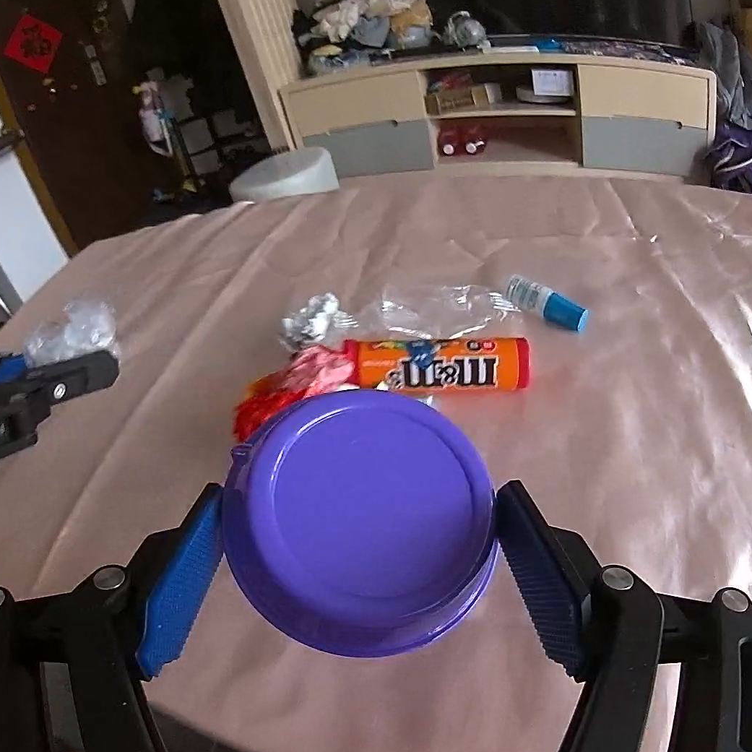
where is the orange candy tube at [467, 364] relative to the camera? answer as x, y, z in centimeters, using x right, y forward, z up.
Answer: (5.4, 21.9, 0.7)
